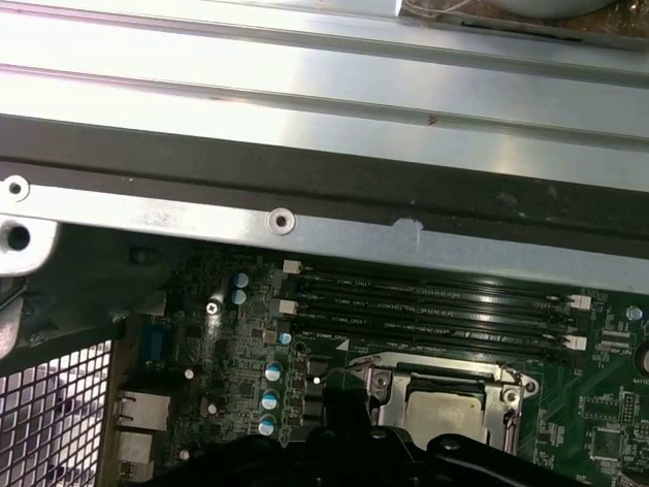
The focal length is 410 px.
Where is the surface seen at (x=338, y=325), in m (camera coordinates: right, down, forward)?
(0.008, 0.044, 0.219)

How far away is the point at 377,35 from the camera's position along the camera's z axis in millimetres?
252

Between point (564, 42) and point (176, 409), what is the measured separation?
0.308 meters

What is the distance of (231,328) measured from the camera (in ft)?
0.724

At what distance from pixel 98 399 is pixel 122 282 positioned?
0.077 metres

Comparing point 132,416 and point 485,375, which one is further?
point 485,375

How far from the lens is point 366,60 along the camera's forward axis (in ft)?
0.826

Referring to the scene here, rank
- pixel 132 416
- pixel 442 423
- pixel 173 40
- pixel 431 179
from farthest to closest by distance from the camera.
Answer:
pixel 173 40, pixel 442 423, pixel 132 416, pixel 431 179

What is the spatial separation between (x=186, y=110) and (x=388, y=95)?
4.86 inches

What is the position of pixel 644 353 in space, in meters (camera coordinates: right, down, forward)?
(0.170, 0.058, 0.216)

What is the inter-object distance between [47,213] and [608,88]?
29.9 cm

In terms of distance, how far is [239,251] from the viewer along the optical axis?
223 millimetres

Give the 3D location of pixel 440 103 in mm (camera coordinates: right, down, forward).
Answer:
(70, -85, 251)

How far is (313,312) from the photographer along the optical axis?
0.218 meters

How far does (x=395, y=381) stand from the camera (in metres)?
0.212

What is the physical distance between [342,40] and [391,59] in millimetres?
32

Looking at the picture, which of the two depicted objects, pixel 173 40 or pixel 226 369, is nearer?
pixel 226 369

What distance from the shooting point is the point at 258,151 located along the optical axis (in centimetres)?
7.3

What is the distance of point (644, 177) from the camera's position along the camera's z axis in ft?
0.811

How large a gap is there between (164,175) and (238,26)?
0.216 m

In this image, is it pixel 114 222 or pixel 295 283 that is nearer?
pixel 114 222

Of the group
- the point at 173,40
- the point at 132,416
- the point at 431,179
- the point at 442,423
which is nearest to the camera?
the point at 431,179

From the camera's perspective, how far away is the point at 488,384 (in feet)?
0.700
